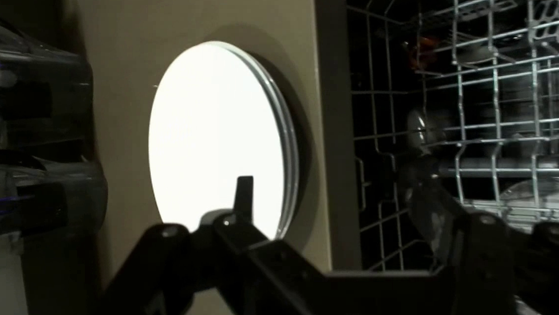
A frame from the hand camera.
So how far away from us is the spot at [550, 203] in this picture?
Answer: about 45.9 centimetres
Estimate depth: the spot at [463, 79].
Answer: about 49.3 centimetres
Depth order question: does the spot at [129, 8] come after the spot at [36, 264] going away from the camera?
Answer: no
